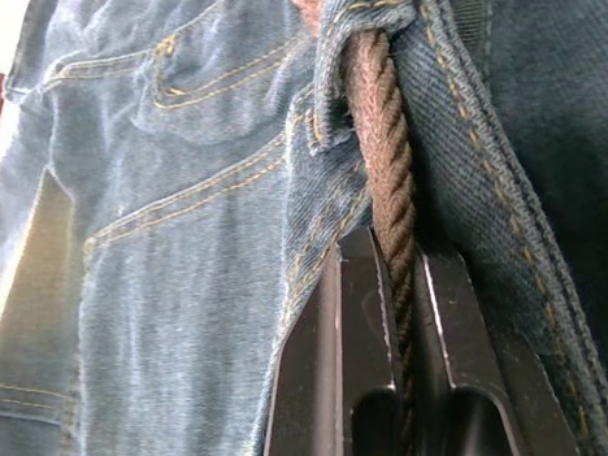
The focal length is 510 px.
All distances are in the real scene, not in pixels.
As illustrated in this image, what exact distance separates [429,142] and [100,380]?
194 millimetres

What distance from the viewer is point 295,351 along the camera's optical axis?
0.066 meters

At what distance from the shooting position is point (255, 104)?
7.10 inches

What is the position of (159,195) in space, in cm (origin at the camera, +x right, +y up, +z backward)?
(-6.1, 1.4, -22.4)

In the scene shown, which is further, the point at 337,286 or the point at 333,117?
the point at 333,117

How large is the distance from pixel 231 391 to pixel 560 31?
13.3 centimetres

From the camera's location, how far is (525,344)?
6.5 cm

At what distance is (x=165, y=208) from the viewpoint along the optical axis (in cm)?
21.8

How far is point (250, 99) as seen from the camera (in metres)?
0.183

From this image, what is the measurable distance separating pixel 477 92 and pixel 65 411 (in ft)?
0.796

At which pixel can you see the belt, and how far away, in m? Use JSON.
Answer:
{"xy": [385, 156], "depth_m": 0.082}

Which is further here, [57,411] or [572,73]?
[57,411]

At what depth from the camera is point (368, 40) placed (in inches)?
3.44

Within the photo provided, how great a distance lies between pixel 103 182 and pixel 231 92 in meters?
0.116

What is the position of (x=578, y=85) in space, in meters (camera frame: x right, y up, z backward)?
(0.051, 0.027, -0.091)

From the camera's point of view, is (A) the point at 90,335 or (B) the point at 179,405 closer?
(B) the point at 179,405

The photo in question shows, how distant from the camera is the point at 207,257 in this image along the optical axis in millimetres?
188

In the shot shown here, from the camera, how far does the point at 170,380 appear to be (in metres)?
0.189
